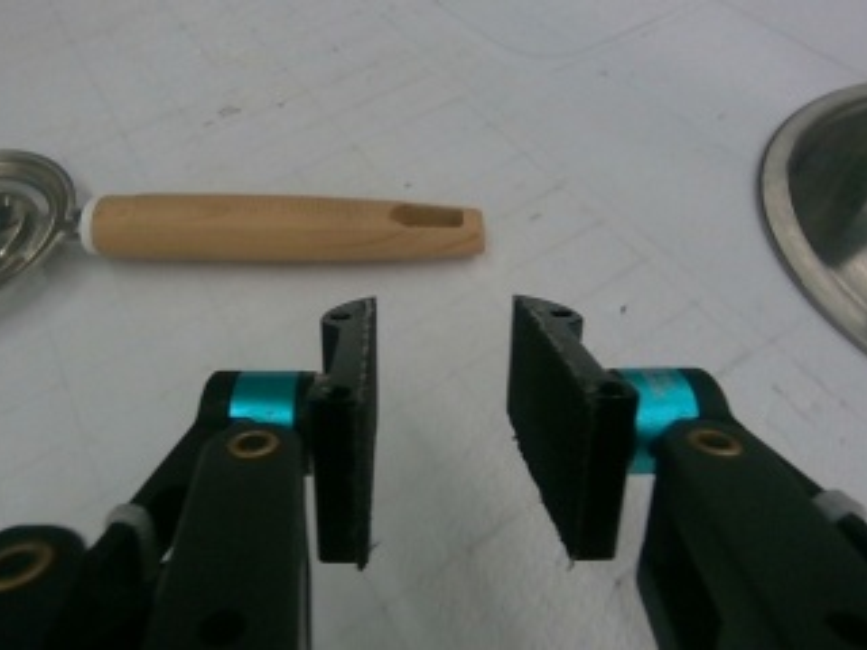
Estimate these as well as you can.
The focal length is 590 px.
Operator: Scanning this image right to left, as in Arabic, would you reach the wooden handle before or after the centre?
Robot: after
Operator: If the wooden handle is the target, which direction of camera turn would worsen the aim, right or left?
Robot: right
